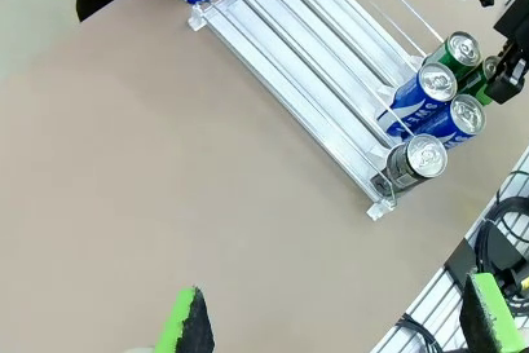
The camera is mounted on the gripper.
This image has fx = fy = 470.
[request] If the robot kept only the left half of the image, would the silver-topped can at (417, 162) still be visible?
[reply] no
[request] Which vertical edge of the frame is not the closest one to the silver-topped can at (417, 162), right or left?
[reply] left
